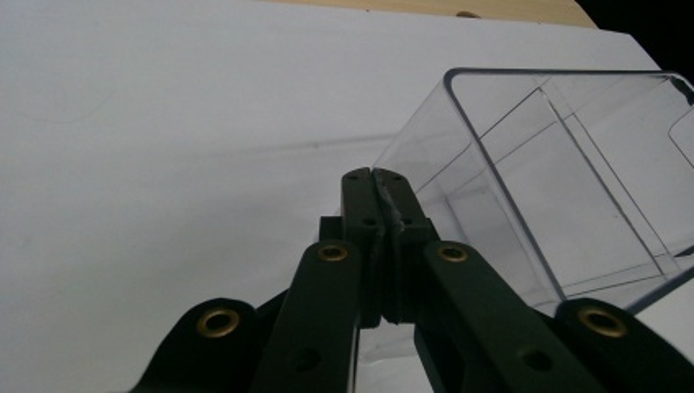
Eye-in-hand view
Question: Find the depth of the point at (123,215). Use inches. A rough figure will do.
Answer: 5 inches.

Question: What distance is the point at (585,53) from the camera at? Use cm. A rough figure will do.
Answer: 36 centimetres.

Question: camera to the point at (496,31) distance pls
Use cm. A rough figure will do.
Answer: 31 centimetres.

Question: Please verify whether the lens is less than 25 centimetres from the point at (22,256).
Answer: Yes.

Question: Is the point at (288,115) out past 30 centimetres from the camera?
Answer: No.

